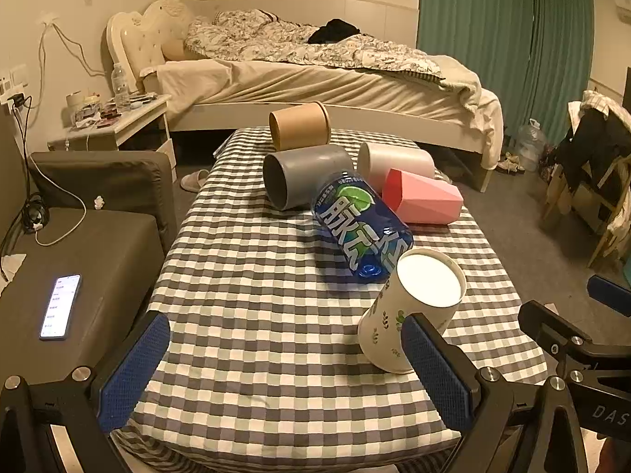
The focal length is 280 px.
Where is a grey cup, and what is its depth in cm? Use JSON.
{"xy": [293, 175], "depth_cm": 31.0}
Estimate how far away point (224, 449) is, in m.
0.147
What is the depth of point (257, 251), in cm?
29.4
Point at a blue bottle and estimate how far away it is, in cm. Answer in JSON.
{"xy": [367, 231], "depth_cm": 23.1}
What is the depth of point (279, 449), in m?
0.149
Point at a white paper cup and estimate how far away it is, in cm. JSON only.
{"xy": [426, 283], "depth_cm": 16.5}
